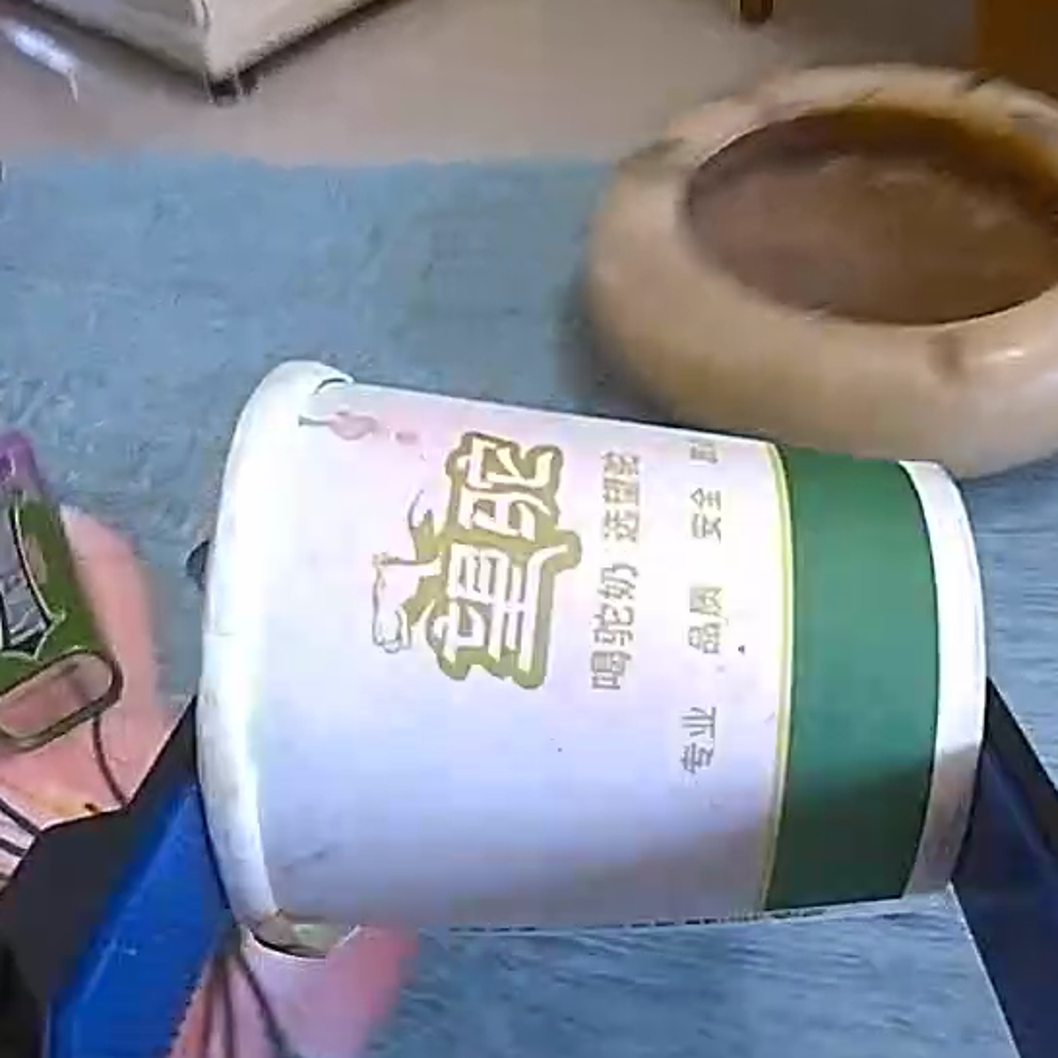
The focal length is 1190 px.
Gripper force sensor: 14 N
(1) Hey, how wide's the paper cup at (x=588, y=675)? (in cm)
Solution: 4.7 centimeters
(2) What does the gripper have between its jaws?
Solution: A white and green cup.
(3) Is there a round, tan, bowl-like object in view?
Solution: Yes, there is a round tan bowl-like object at the upper right.
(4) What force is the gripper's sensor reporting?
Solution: The gripper force sensor reports 14 N.
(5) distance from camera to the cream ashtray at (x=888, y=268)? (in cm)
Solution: 27.8 centimeters
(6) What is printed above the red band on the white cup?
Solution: The band is green, with Chinese writing beside it.
